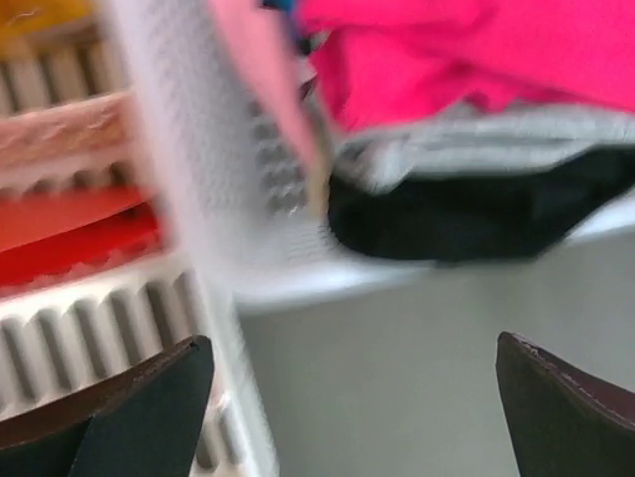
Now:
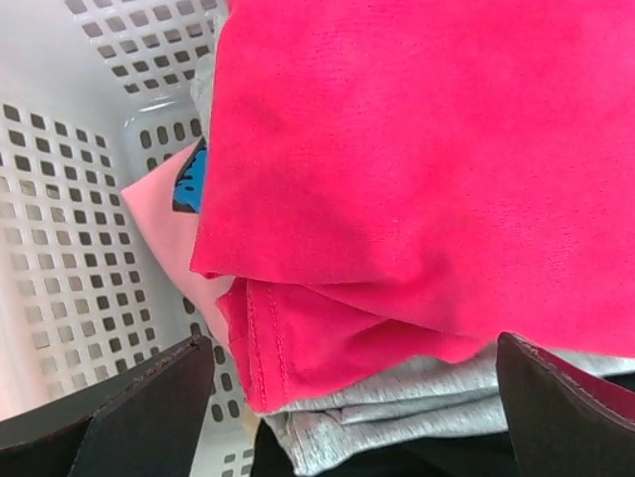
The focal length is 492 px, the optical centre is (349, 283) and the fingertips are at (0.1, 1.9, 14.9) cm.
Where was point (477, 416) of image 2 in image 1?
[514, 151]
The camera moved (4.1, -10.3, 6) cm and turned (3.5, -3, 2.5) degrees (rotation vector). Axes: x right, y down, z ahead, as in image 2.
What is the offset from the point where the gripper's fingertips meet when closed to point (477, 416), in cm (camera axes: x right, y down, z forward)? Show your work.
In image 1: (514, 151)
Lens distortion: small
With the camera's turn undone = (514, 151) rotated by (-3.5, 3, -2.5) degrees = (535, 173)
Disparity in y = 173 − 416 = -243 px
Pixels from centre = 173 − 283 = -110 px
Depth = (focal length × move down − pixels from centre × move ahead) / disparity = (492 × (-10.3) − (-110) × 6) / (-243) = (-5067.6 − (-660)) / (-243) = -4407.6 / (-243) = 18.1 cm
Right of the camera = (x − centre x) × depth / focal length = (477 − 349) × 18.1 / 492 = 4.7 cm
Down from the camera = (y − centre y) × depth / focal length = (416 − 283) × 18.1 / 492 = 4.9 cm
From the fingertips = (right, down, depth) − fingertips = (4.7, 4.9, 18.1) − (0.1, 1.9, 14.9) = (4.6, 3.0, 3.2) cm
Between the fingers? no
